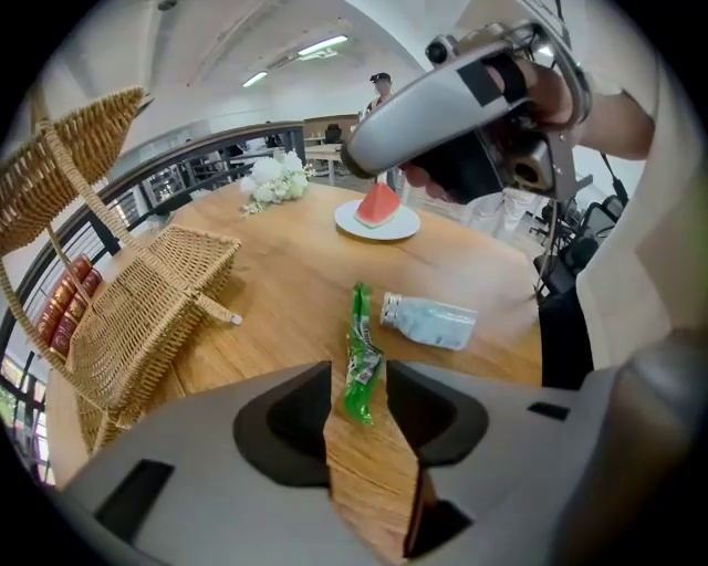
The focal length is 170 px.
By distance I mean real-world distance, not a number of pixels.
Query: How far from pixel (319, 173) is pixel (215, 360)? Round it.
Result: The Euclidean distance from pixel (215, 360) to pixel (319, 173) measures 4.13 m.
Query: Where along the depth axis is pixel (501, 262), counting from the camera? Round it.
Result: The depth of pixel (501, 262) is 0.23 m.
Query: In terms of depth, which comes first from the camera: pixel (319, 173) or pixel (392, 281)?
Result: Comparing pixel (319, 173) and pixel (392, 281), the smaller distance from the camera belongs to pixel (392, 281).
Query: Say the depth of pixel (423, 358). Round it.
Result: Pixel (423, 358) has a depth from the camera of 0.13 m.
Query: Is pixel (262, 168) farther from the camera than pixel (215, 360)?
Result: Yes
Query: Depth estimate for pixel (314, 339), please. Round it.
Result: Pixel (314, 339) appears at a camera distance of 0.14 m.
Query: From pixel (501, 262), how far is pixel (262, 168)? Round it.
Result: Straight-line distance, pixel (501, 262) to pixel (262, 168): 0.49 m.
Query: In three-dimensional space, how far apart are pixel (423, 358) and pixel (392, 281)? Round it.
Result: From pixel (423, 358) to pixel (392, 281) it is 0.09 m.
